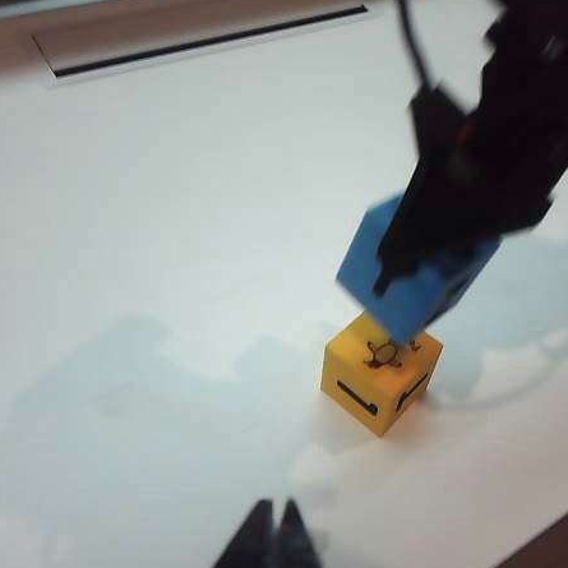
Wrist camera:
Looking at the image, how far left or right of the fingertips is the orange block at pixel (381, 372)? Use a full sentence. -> The lateral offset of the orange block at pixel (381, 372) from the gripper fingertips is 3.4 centimeters to the right.
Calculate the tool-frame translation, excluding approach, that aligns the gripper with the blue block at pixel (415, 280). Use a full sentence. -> The alignment correction needed for the blue block at pixel (415, 280) in gripper coordinates is 4.5 centimeters to the right and 4.5 centimeters down.
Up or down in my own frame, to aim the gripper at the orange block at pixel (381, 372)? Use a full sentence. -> To aim directly at the orange block at pixel (381, 372), the end effector must shift, in its own frame, down.
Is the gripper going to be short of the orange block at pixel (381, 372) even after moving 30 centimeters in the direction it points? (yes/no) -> No
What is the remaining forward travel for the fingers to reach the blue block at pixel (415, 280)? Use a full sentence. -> The forward distance from the fingertips along the tool axis to the blue block at pixel (415, 280) is 17.0 centimeters.
